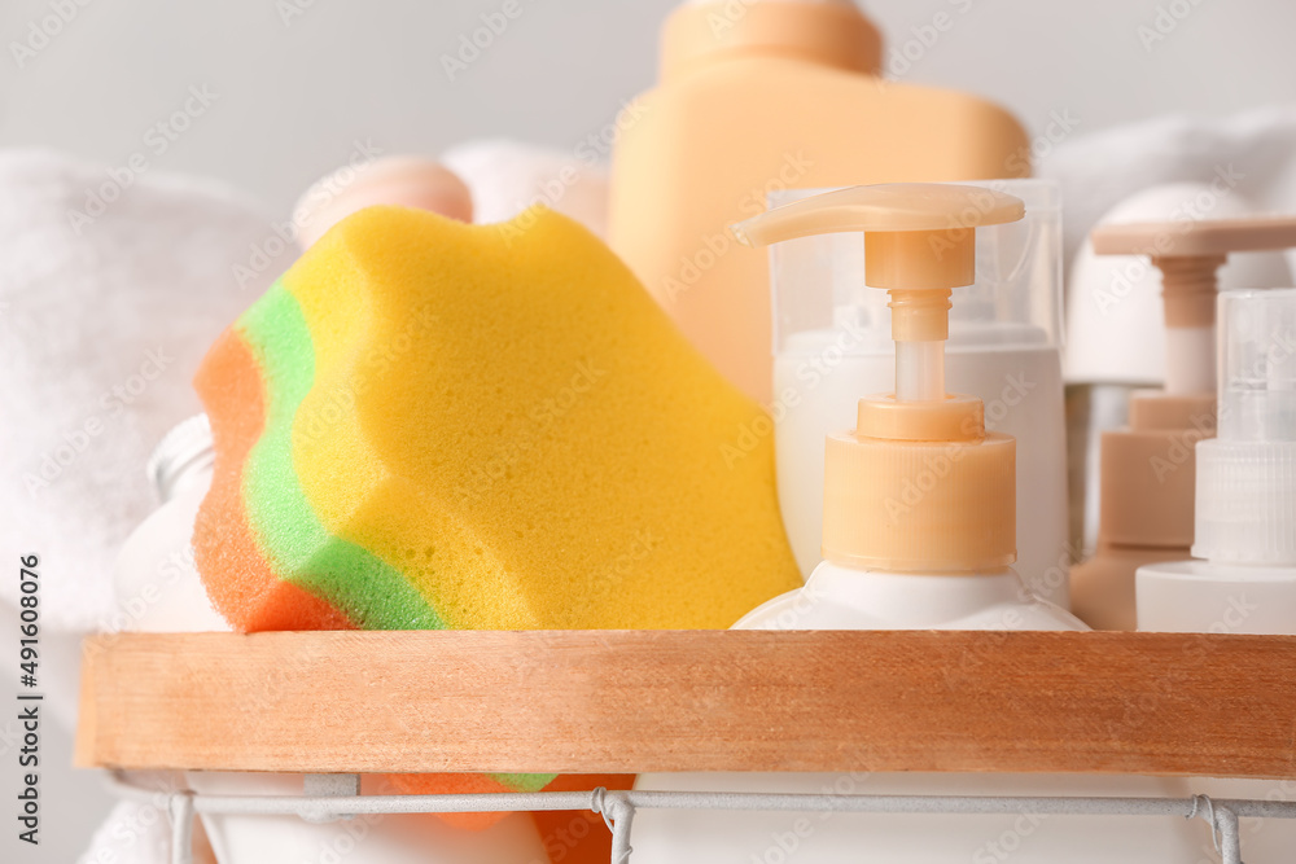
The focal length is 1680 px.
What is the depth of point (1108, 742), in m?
0.249
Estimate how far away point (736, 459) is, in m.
0.336
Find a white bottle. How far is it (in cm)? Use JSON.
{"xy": [984, 367], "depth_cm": 31.6}
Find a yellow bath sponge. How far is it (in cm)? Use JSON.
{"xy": [528, 429], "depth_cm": 30.3}
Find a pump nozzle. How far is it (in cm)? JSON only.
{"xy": [916, 429], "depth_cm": 27.2}
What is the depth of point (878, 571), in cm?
27.2
